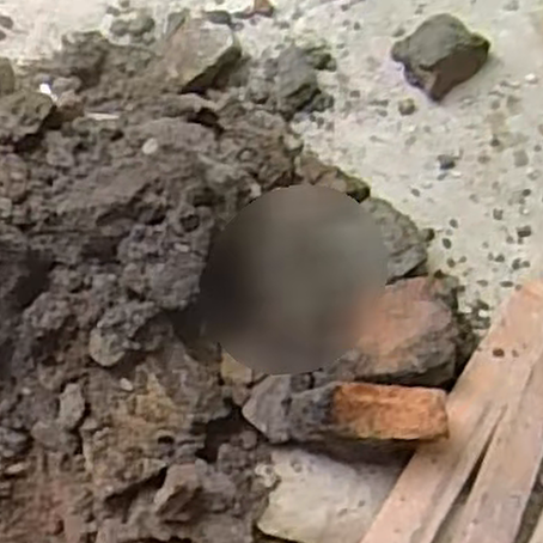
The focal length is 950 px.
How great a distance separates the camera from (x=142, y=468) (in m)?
0.905

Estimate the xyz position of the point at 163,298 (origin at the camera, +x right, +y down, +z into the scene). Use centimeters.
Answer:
(-10.1, 2.5, 88.8)

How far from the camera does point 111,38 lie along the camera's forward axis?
1.242m

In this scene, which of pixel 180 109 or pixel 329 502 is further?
pixel 180 109

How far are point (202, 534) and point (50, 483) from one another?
0.570 feet

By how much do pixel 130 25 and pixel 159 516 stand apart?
2.182 ft

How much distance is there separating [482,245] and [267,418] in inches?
13.12

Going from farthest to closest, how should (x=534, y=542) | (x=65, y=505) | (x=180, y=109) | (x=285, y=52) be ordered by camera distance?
(x=285, y=52) > (x=180, y=109) > (x=65, y=505) > (x=534, y=542)

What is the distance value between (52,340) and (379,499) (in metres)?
0.351

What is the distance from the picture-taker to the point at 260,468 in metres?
0.939

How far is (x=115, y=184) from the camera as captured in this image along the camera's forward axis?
913 mm

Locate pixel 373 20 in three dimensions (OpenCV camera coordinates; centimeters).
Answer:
(13.7, -33.6, 128.2)

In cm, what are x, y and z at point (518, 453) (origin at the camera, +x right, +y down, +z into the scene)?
(22.6, 16.7, 87.4)

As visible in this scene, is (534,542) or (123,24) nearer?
(534,542)

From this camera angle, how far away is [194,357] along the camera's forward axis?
3.057ft

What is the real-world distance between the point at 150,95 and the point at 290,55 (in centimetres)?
19.9

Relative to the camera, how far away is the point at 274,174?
1104 millimetres

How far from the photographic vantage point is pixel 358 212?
41.60 inches

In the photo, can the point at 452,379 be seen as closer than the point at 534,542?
No

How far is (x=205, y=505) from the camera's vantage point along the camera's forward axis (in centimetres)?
89.8

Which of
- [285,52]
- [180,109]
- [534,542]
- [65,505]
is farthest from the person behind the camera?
[285,52]

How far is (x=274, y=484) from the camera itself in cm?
92.6

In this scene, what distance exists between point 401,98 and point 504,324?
348 millimetres
